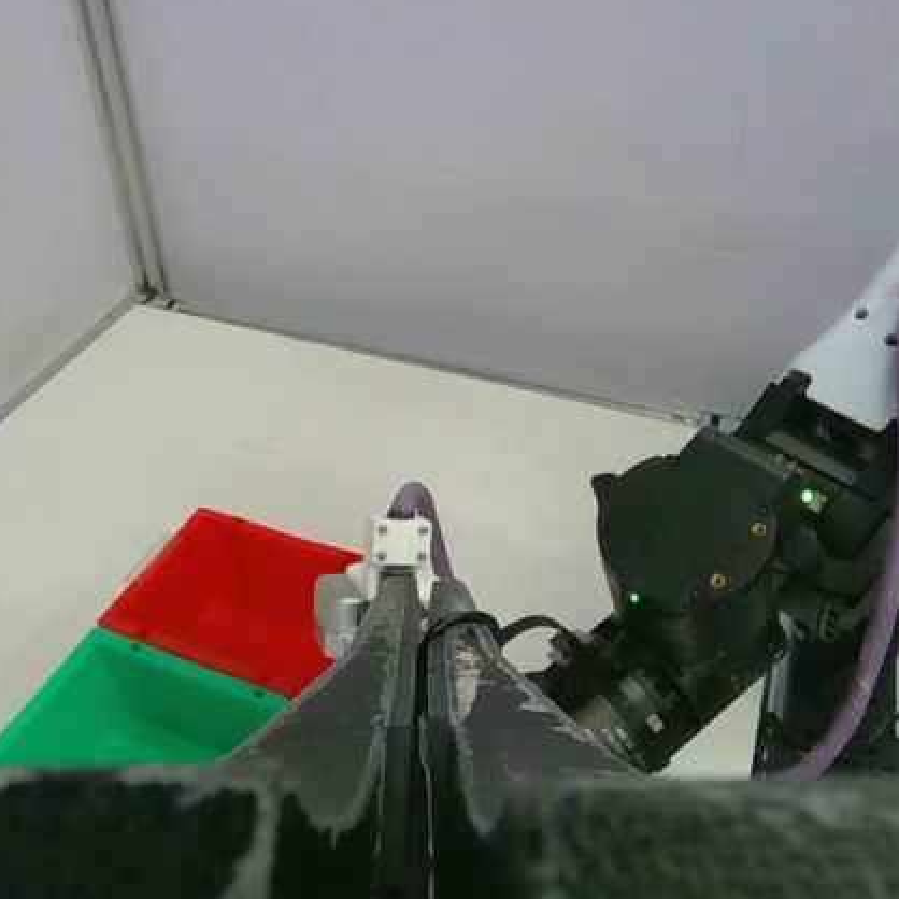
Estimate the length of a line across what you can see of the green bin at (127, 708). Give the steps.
Physical size ≈ 14.9 cm
Edges: (33, 697), (282, 697)
Size in the image = 282 - 33 = 249 px
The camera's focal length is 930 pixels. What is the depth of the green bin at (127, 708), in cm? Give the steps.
Depth = focal length · physical size / size in the image = 930 · 14.9 / 249 = 55.7 cm
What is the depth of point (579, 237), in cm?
87.5
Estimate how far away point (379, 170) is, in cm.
90.2
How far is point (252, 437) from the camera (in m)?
0.852
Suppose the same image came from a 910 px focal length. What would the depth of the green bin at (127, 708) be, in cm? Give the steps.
Depth = focal length · physical size / size in the image = 910 · 14.9 / 249 = 54.5 cm
